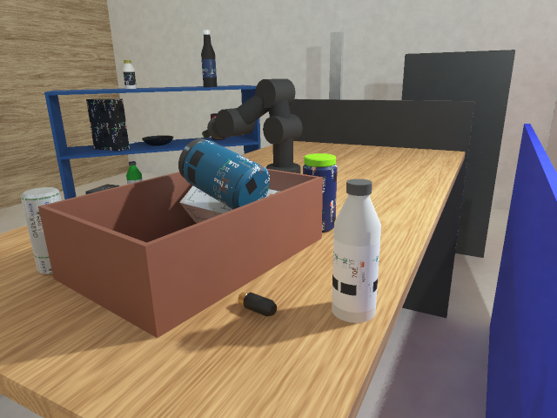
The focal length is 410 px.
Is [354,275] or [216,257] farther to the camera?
[216,257]

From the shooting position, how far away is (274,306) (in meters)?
0.524

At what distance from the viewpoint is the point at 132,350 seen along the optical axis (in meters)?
0.469

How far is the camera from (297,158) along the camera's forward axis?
1.508 m

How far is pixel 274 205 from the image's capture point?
0.635 metres

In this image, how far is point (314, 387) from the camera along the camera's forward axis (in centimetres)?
40.8

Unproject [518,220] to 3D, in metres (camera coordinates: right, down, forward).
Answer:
(0.685, 0.034, 1.161)

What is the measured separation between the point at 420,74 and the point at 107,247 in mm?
2173

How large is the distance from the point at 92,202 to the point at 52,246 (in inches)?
3.62

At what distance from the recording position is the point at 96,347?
1.561 ft

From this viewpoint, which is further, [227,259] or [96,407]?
[227,259]

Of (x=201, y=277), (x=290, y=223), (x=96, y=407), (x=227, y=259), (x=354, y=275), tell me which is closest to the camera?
(x=96, y=407)

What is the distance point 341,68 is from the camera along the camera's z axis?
2786 mm

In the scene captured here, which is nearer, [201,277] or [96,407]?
[96,407]

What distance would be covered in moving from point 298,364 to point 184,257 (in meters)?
0.186

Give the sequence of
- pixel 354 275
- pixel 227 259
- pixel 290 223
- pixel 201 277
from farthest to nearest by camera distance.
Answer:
pixel 290 223 → pixel 227 259 → pixel 201 277 → pixel 354 275

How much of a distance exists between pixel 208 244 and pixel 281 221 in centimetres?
16.1

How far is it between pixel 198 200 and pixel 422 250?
420mm

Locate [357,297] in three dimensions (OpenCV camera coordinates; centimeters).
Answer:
(9.7, 10.9, 50.1)

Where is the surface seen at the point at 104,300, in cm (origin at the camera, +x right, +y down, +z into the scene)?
(-23.6, 12.3, 55.0)

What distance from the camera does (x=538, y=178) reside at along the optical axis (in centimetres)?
85.7

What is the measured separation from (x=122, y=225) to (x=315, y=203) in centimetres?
34.4

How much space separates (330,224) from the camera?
2.625 feet
